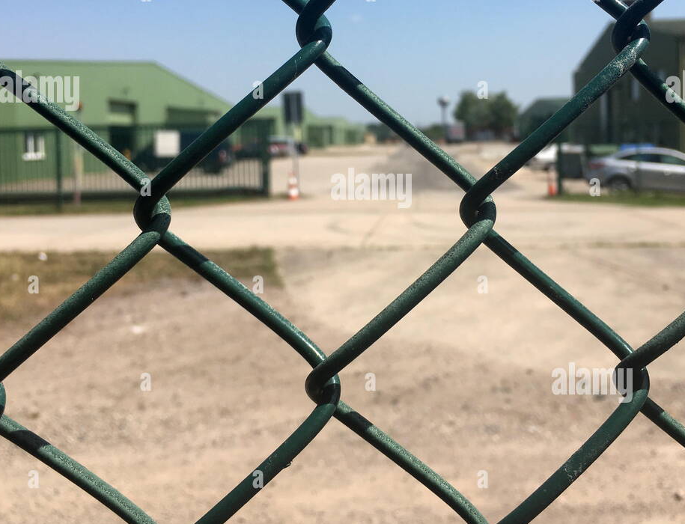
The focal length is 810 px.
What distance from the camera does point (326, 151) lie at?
73.4 m

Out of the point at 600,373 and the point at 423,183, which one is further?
the point at 423,183

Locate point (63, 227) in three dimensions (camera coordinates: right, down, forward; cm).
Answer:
(-516, -64, 1515)

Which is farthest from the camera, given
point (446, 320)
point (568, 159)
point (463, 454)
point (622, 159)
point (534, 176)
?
point (534, 176)

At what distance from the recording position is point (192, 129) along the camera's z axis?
80.0 feet

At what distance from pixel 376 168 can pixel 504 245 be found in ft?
127

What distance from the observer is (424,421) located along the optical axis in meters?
4.41

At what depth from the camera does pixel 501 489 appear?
138 inches

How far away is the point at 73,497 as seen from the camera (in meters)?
3.43

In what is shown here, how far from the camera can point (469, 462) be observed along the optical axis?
3822 mm

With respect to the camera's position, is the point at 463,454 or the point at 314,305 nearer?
the point at 463,454

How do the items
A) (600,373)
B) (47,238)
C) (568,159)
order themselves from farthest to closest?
(568,159) > (47,238) > (600,373)

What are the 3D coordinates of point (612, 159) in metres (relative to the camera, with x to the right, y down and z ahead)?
(7.21, -2.74, 21.24)

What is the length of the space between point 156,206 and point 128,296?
24.4 ft

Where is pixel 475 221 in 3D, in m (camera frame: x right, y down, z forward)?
(0.14, -0.04, 0.87)

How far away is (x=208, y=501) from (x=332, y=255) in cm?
712

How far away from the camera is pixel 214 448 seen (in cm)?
403

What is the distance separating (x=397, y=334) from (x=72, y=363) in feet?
7.73

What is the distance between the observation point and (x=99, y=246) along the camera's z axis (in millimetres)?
12045

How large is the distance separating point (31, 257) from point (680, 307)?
7.89 metres

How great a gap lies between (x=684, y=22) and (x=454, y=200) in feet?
58.6

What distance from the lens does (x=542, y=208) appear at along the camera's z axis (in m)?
17.3

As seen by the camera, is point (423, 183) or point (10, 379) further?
point (423, 183)
